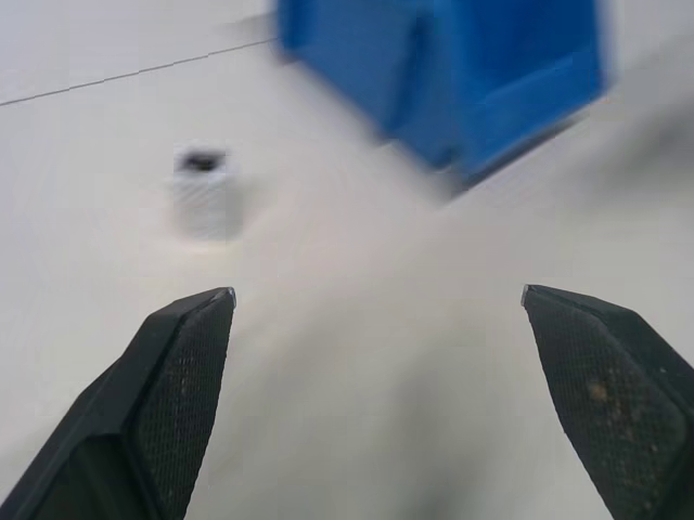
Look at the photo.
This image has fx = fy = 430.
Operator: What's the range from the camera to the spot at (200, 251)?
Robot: 171mm
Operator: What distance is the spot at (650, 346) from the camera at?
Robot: 68mm
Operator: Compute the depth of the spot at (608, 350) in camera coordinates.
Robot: 71mm
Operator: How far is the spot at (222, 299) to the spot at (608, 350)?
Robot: 76mm
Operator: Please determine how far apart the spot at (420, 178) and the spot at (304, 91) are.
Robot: 90mm
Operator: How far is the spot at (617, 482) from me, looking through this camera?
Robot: 68mm
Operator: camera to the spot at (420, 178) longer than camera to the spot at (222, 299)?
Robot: yes
